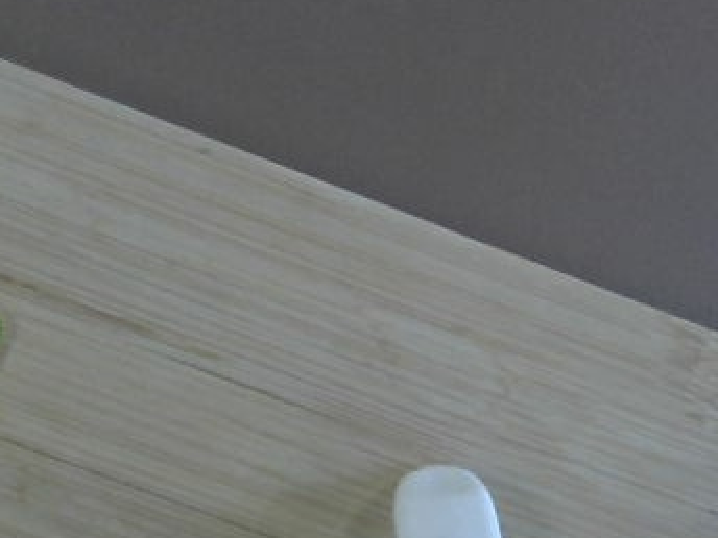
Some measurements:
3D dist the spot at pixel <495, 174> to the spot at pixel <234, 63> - 6 cm
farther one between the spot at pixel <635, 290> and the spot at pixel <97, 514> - the spot at pixel <635, 290>
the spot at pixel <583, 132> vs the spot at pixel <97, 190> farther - the spot at pixel <583, 132>
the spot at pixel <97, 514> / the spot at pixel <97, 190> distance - 6 cm
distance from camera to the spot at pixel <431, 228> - 18 cm
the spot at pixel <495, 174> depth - 20 cm
